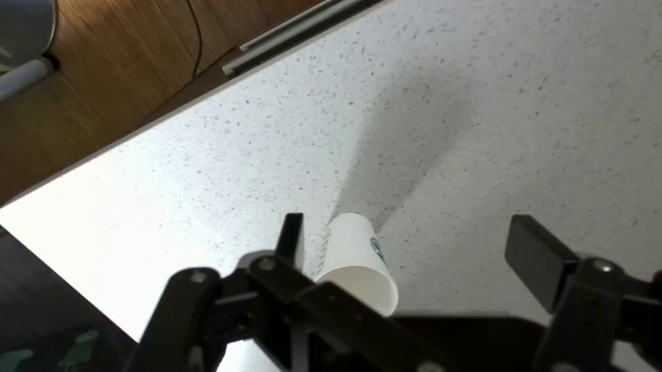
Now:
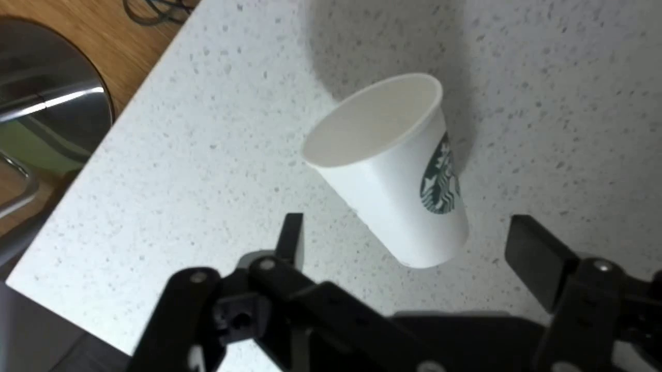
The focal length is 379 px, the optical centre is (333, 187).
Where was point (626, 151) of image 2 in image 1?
[440, 243]
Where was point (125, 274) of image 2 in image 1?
[99, 232]
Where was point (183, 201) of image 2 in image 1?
[164, 198]
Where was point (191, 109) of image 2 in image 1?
[193, 146]
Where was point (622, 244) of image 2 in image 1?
[428, 291]
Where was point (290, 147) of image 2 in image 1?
[251, 187]
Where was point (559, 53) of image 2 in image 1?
[418, 185]
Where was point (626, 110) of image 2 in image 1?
[444, 223]
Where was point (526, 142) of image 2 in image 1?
[390, 224]
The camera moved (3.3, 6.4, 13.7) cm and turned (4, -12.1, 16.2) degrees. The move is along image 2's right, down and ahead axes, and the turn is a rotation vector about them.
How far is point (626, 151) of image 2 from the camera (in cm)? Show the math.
Match in image 1: (440, 243)
Lens distortion: small
Corrected for the turn = (440, 243) rotated by (-4, 12.1, -16.2) degrees = (551, 229)
Disparity in y = 229 − 151 = 78 px
Pixels from centre = 229 − 187 = 42 px
Depth = (focal length × move down − pixels from centre × move ahead) ÷ disparity = (379 × 6.4 − 42 × 13.7) ÷ 78 = (2425.6 − 575.4) ÷ 78 = 1850.2 ÷ 78 = 23.7 cm
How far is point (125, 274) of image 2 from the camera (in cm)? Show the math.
Match in image 1: (99, 232)
Lens distortion: small
Corrected for the turn = (99, 232) rotated by (-4, 12.1, -16.2) degrees = (217, 301)
Disparity in x = 217 − 125 = 92 px
Pixels from centre = 217 − 333 = -116 px
Depth = (focal length × move right − pixels from centre × move ahead) ÷ disparity = (379 × 3.3 − (-116) × 13.7) ÷ 92 = (1250.7 − (-1589.2)) ÷ 92 = 2839.9 ÷ 92 = 30.9 cm
